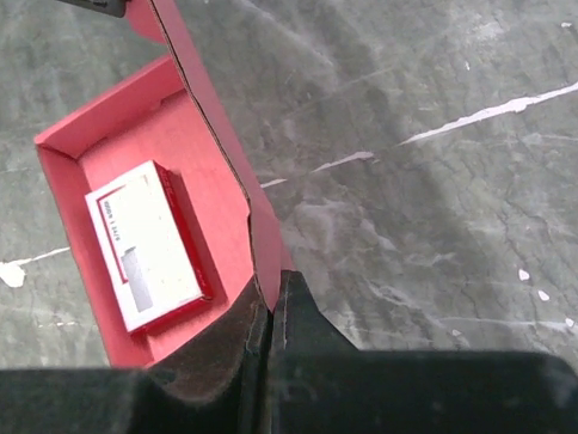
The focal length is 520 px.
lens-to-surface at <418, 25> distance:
23.8 cm
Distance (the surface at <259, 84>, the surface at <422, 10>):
8.3 cm
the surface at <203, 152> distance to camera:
24.6 cm
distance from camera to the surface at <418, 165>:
22.4 cm
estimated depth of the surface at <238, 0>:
26.4 cm
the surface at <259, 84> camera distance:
25.2 cm
